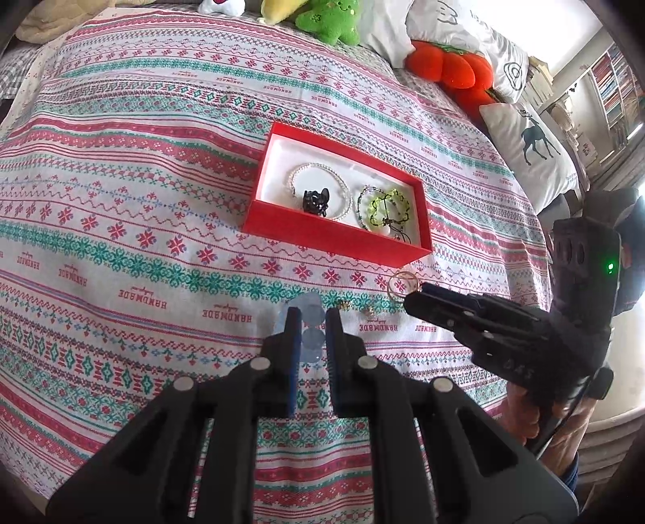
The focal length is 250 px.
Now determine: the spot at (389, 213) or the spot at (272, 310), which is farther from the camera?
The spot at (389, 213)
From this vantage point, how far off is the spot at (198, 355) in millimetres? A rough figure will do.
158mm
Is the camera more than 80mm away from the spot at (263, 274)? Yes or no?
Yes
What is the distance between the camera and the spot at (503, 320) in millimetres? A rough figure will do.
147mm
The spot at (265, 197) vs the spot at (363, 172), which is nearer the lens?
The spot at (265, 197)
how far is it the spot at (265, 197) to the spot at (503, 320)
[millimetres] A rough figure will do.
216mm
